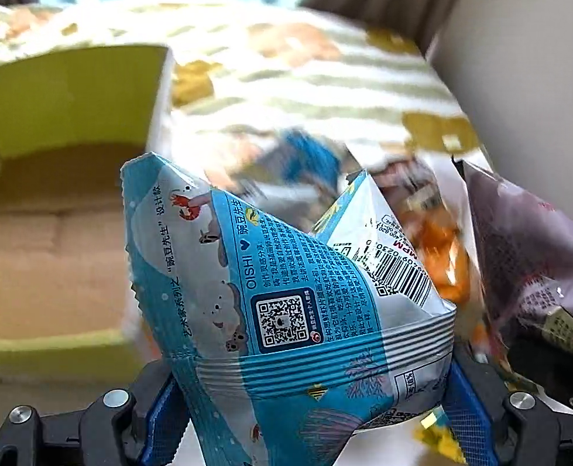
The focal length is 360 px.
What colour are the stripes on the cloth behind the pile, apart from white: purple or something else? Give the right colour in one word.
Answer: Yellowish
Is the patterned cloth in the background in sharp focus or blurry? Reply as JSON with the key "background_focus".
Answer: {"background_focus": "blurry"}
Is the spot at x=247, y=261 more distant from the camera than 4.7 cm?
Answer: Yes.
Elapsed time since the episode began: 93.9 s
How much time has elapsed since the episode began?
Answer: 93.9 seconds have elapsed since the episode began.
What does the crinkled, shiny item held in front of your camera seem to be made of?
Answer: It seems to be made of thin printed plastic or foil-like wrapping.
